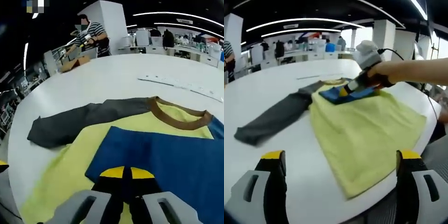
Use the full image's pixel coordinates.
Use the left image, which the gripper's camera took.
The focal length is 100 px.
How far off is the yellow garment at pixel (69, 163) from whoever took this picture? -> Looks like 13.0 cm.
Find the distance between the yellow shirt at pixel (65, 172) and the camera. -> Depth: 12.0 cm.
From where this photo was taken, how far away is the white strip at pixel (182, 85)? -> Estimated at 24.0 cm.
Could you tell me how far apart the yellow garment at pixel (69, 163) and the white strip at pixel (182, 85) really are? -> I'd say 34.3 cm.
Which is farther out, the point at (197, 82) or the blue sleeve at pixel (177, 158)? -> The point at (197, 82) is further.
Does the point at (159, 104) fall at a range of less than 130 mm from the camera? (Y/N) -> N
